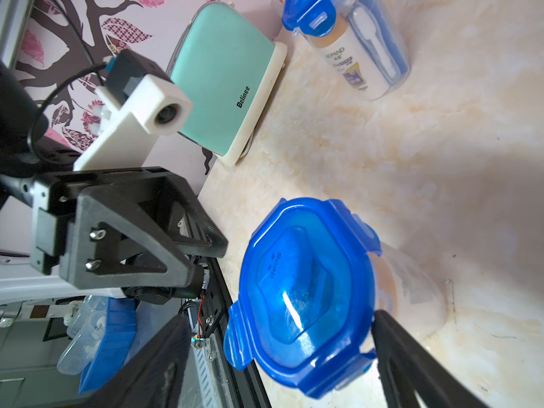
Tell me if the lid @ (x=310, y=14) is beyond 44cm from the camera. no
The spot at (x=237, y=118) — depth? 48.8cm
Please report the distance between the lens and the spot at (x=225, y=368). 36.8cm
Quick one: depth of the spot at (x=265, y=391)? 30.3cm
